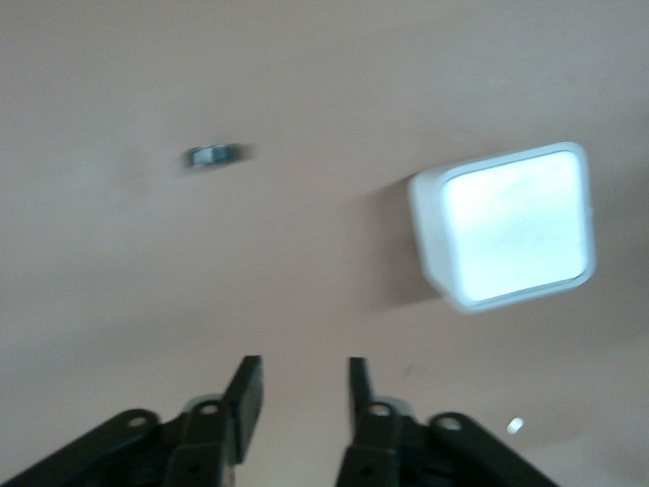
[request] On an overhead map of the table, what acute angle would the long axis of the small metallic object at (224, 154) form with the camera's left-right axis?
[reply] 5°
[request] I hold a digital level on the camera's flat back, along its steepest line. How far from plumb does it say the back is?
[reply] 79°
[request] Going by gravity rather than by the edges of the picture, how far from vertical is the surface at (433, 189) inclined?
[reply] 2°
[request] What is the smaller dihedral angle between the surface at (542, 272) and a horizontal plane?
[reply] 1°
